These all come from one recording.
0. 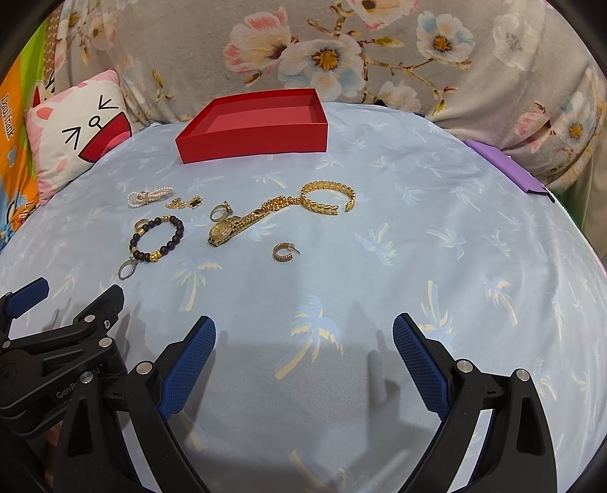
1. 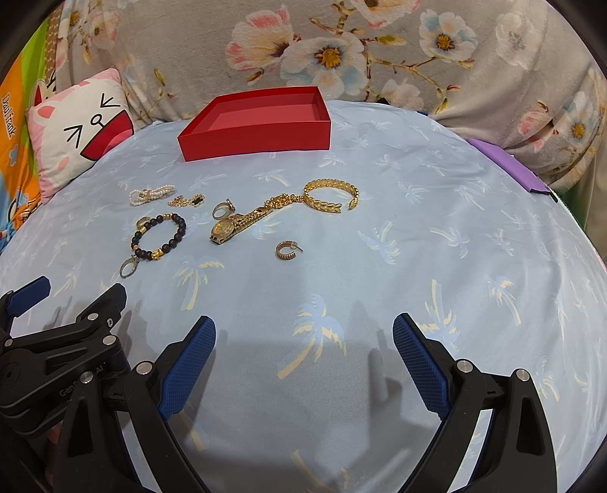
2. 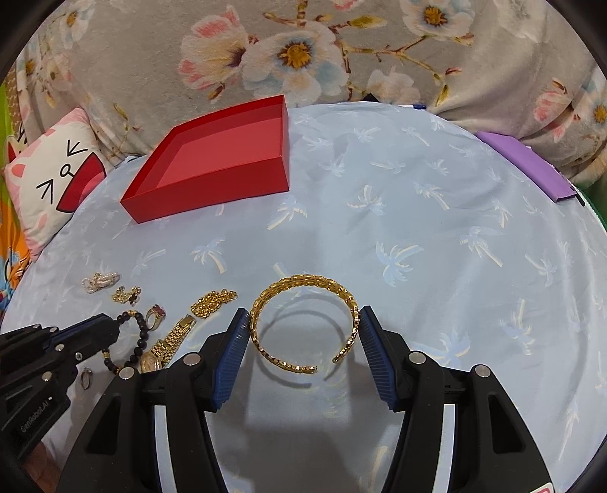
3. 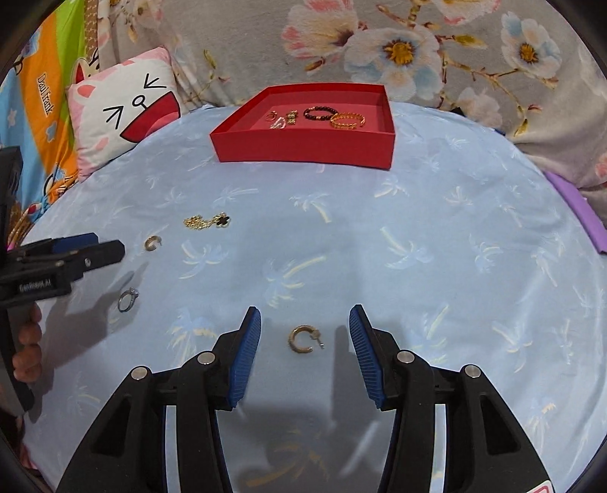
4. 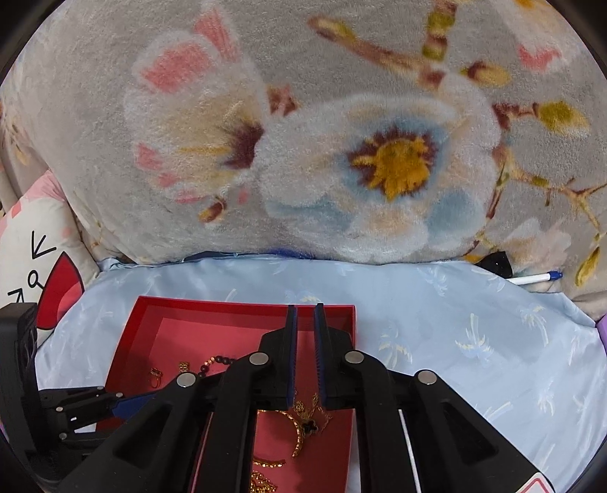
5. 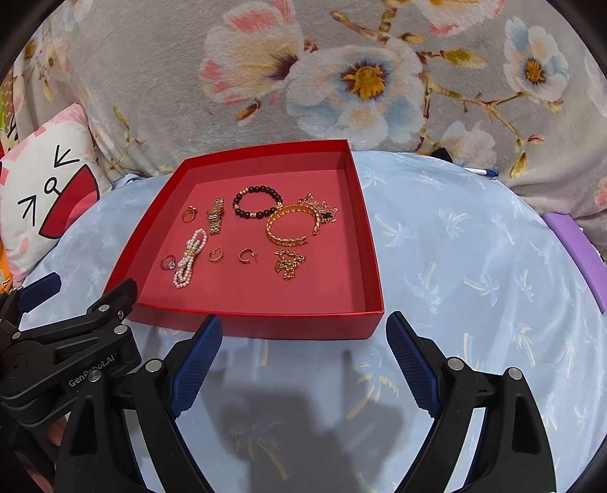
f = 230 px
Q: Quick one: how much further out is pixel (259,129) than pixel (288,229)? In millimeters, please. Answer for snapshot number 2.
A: 156
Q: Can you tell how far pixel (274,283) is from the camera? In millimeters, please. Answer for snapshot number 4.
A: 268
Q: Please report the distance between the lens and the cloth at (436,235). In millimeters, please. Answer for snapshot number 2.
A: 199
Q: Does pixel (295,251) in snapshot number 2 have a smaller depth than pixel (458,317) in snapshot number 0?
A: no
